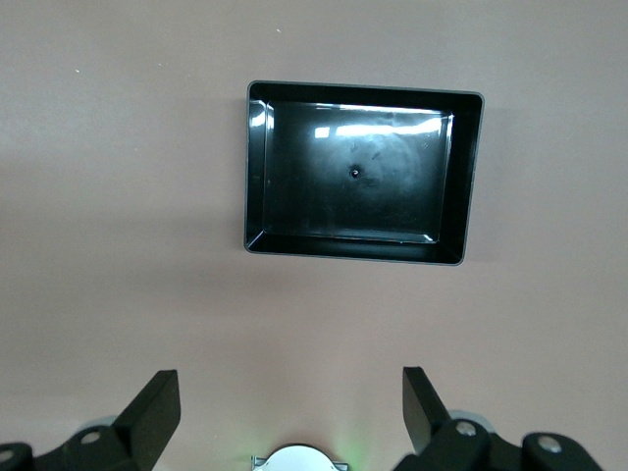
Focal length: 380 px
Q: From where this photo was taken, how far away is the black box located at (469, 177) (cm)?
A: Roughly 54.9 centimetres.
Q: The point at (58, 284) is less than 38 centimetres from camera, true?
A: no
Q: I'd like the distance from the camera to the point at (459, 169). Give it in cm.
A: About 58.2 centimetres from the camera.
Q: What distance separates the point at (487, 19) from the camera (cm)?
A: Estimated at 57.2 centimetres.
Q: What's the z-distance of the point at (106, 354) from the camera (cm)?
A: Roughly 70.8 centimetres from the viewpoint.
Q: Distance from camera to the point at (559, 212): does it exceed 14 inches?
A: yes
